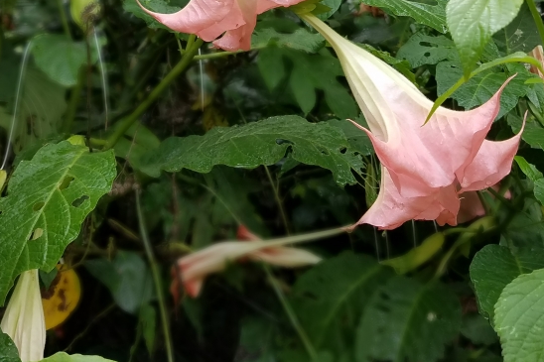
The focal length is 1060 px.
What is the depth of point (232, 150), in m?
0.952
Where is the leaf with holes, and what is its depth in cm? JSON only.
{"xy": [41, 215], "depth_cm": 91.4}
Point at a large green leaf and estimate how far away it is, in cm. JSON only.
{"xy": [259, 149], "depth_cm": 94.7}
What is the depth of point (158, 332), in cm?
114.1
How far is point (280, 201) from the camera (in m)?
1.121
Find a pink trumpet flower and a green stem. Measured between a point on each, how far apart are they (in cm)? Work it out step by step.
Pink trumpet flower: pixel (422, 146), depth ≈ 86.8 cm
Green stem: pixel (157, 284), depth ≈ 112.8 cm
Difference in the image plane ≈ 29.7 cm
Depth difference = 112.8 - 86.8 = 26.0 cm
Total distance = sqrt(difference in the image plane^2 + depth difference^2) = sqrt(29.7^2 + 26.0^2) = 39.5 cm
